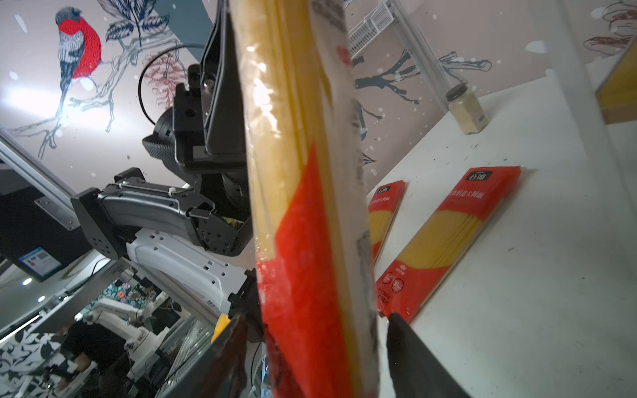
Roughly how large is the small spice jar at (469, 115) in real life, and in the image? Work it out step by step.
Real size: about 11.1 cm
Edge pixels: (452, 88), (480, 131)
Size in the image = sqrt((480 - 452)^2 + (131 - 88)^2) = 51 px
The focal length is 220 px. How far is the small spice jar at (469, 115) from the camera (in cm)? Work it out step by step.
Depth = focal length * real size / size in the image = 220 * 11.1 / 51 = 47.9 cm
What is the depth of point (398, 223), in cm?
48.0
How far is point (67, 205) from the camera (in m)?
0.566
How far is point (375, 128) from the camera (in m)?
0.747
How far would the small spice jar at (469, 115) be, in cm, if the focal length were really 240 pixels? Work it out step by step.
Depth = focal length * real size / size in the image = 240 * 11.1 / 51 = 52.2 cm
